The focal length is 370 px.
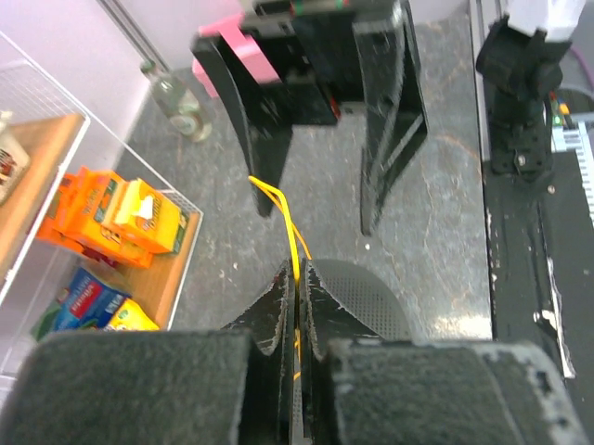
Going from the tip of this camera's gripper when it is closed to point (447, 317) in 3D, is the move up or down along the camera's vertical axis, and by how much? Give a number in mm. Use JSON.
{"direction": "down", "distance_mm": 93}

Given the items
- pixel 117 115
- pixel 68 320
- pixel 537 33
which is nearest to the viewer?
pixel 537 33

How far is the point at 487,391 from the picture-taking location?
30 mm

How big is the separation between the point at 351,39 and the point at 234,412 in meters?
0.20

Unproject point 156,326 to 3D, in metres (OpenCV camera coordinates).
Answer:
(-0.216, 0.153, 0.534)

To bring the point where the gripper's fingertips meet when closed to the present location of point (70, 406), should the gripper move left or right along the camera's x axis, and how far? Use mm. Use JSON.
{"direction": "left", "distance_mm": 17}

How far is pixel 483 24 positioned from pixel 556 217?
392 millimetres

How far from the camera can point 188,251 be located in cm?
59.4

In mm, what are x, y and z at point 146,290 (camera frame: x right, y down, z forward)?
(-249, 107, 575)

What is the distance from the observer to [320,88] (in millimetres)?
233

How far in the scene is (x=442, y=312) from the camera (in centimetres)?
43.6

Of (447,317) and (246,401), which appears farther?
(447,317)

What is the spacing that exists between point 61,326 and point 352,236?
43.1cm

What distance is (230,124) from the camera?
0.72 metres

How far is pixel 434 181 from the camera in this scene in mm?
520

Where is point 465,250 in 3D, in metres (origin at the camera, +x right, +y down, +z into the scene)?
(0.207, 0.035, 0.461)

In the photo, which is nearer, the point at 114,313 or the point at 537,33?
the point at 537,33

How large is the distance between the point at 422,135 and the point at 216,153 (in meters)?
0.53

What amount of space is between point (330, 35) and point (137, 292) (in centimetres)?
52.2

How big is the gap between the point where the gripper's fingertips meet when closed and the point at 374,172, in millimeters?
89

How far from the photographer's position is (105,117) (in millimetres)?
791

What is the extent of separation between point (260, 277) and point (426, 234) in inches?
9.56

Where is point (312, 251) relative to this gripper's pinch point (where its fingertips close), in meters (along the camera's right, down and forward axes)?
(0.016, 0.022, 0.381)

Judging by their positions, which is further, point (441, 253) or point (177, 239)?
point (177, 239)

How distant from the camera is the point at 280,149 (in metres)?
0.27

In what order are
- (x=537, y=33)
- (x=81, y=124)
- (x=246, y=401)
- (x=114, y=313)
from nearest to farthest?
(x=246, y=401)
(x=537, y=33)
(x=81, y=124)
(x=114, y=313)

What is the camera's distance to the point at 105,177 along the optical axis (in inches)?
20.68
